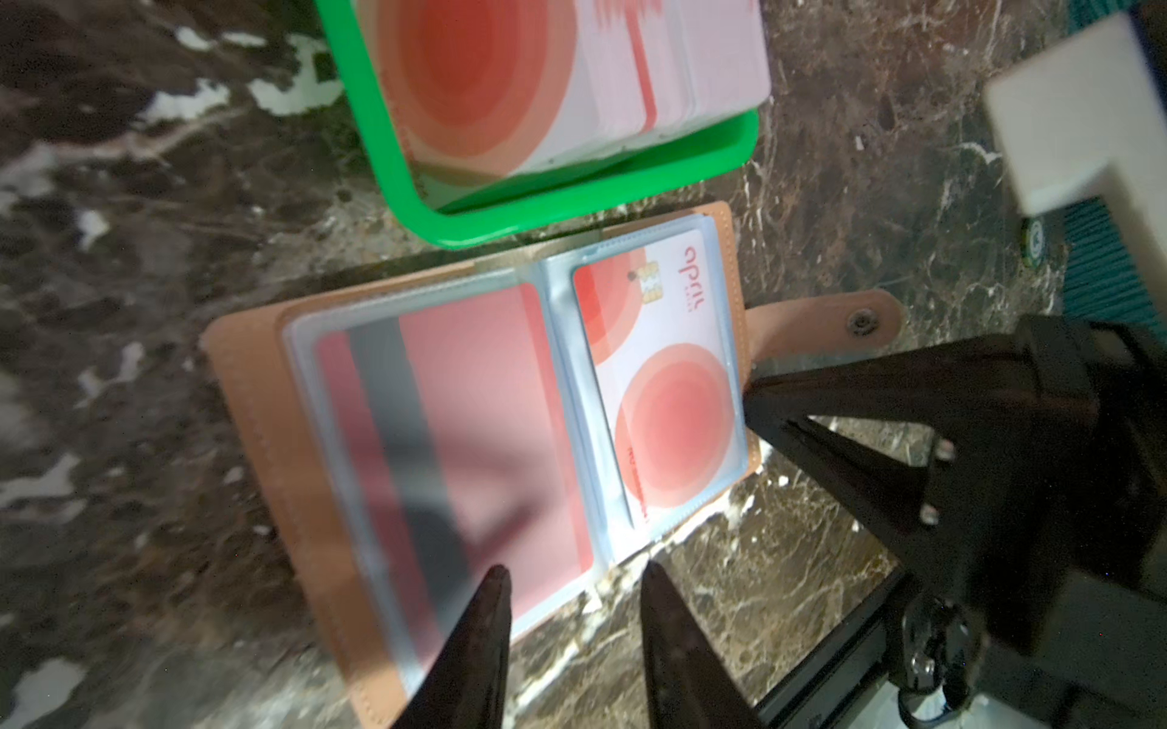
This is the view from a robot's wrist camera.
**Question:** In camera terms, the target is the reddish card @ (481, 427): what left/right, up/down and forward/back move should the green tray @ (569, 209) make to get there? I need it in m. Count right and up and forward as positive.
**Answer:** [-0.023, -0.046, +0.023]

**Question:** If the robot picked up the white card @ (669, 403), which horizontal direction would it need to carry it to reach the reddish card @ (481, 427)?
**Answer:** left

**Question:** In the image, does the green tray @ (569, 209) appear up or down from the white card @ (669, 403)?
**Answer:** up

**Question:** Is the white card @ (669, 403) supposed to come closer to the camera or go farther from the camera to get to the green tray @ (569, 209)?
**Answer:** closer

